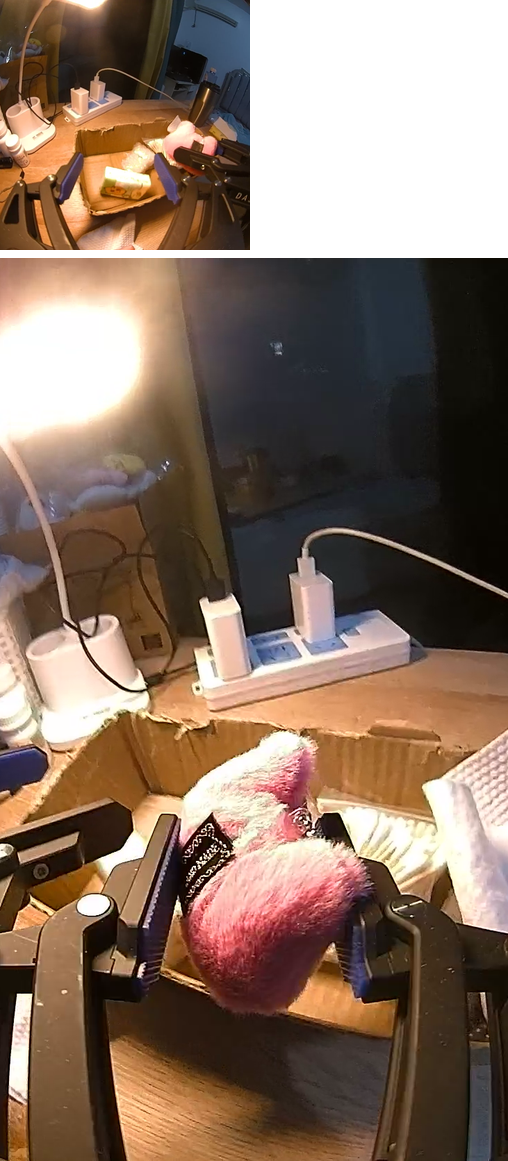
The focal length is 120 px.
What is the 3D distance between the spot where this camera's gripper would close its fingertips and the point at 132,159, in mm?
65

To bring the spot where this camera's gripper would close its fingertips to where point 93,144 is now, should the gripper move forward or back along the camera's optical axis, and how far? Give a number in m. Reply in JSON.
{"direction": "forward", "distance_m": 0.069}

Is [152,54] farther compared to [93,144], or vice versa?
[152,54]

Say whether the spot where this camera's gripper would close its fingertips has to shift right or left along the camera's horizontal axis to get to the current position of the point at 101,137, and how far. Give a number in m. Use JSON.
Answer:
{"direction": "left", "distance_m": 0.031}

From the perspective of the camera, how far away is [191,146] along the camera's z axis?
0.118 metres

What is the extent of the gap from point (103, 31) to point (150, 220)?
78.6cm

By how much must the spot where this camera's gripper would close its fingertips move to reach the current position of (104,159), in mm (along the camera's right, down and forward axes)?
(-30, 32, 84)

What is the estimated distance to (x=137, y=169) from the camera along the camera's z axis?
0.182 m

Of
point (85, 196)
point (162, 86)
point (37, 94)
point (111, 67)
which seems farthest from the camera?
point (162, 86)

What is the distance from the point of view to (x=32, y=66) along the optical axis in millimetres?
181

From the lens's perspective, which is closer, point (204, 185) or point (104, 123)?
point (204, 185)

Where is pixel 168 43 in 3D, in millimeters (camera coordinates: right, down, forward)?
(388, -691, 783)

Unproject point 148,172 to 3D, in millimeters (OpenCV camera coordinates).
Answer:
(46, 91, 212)

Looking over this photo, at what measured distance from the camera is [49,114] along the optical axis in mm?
288

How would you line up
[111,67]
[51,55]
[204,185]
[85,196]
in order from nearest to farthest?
[204,185]
[85,196]
[51,55]
[111,67]

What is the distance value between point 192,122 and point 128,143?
0.998 feet

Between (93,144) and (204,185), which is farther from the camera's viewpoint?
(93,144)

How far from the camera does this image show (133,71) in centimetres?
81.5

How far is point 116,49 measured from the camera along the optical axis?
0.627m

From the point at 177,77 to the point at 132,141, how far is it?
4.168 ft

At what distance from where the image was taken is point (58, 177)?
72mm

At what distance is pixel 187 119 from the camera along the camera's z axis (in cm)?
42.0

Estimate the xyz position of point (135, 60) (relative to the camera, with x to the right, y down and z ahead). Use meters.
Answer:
(0.084, -0.473, 0.769)

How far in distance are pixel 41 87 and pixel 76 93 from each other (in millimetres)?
123

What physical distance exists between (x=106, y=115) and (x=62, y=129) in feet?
0.433

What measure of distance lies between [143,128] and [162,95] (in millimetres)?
1103

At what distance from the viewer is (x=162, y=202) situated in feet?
0.553
